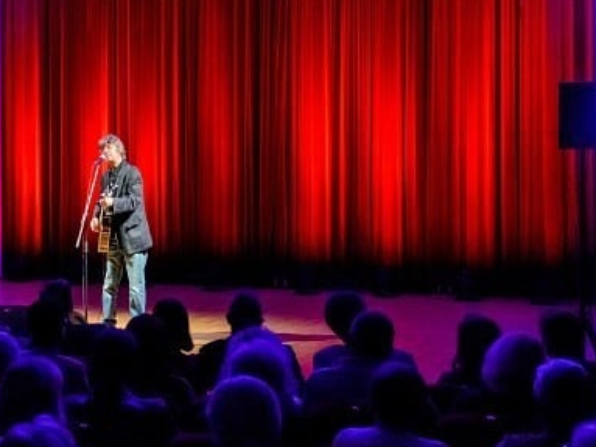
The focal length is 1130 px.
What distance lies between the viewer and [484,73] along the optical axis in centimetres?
1168

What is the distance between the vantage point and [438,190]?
11.9 meters

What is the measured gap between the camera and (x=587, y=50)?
11.3 metres

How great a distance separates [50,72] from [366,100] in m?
3.80

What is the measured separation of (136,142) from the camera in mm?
12859

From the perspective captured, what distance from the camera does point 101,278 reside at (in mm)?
13144

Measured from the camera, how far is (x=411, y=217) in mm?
11992

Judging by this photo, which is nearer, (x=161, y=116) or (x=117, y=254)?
(x=117, y=254)

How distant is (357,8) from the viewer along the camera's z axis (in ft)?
39.6

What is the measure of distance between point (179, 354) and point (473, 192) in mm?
6681

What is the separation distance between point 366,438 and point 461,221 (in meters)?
8.55

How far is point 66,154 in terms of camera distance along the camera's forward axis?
516 inches

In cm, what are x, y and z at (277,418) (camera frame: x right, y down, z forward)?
(-6, 52, 309)

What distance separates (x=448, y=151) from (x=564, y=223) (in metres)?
1.32

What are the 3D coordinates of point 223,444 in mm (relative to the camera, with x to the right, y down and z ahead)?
(-202, 587, 3062)

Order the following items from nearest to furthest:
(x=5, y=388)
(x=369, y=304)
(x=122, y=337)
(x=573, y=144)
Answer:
(x=5, y=388) → (x=122, y=337) → (x=573, y=144) → (x=369, y=304)

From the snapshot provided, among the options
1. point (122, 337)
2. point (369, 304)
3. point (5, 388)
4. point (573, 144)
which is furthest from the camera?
point (369, 304)

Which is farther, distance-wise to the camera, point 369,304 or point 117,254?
point 369,304

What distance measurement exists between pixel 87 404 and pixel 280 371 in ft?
2.25

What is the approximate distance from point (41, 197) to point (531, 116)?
556 cm

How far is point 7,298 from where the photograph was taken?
1135 centimetres

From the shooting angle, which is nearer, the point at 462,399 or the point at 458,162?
the point at 462,399

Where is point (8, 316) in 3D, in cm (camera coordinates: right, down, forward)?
(-227, 74, 878)
